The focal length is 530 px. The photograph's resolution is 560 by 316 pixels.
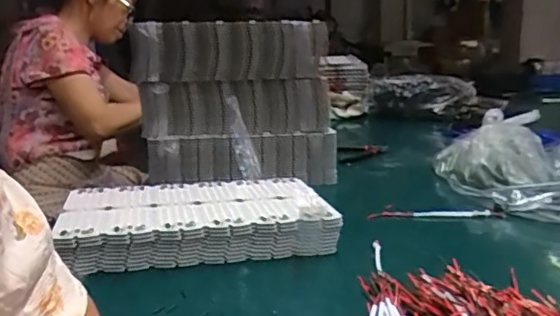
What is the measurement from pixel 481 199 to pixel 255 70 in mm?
376

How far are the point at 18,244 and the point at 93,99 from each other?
1.05m

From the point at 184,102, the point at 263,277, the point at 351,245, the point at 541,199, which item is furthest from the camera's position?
the point at 184,102

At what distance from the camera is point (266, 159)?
33.07 inches

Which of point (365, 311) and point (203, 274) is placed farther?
point (203, 274)

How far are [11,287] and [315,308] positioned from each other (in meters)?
0.28

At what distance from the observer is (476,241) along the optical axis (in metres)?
0.69

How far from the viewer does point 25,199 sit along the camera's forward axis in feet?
0.94

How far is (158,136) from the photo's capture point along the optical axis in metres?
0.81

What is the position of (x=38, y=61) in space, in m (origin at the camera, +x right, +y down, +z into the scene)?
(-0.553, -0.220, 1.218)

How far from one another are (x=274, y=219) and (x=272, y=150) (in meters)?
0.28

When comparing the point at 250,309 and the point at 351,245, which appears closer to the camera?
the point at 250,309

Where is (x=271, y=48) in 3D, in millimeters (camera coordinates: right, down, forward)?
(-13, -164, 800)

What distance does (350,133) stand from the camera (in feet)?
5.07

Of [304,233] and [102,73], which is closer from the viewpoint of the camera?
[304,233]

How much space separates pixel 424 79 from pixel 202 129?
77.1cm

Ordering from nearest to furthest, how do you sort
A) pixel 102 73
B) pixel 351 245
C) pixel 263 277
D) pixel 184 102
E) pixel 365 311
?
1. pixel 365 311
2. pixel 263 277
3. pixel 351 245
4. pixel 184 102
5. pixel 102 73

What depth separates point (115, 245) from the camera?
1.728 ft

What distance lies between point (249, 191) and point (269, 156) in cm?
16.8

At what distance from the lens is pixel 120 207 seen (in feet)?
1.99

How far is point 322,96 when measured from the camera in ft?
2.81

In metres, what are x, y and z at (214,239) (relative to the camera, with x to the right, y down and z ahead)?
(-0.068, 0.084, 0.549)

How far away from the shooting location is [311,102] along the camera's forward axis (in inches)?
33.29
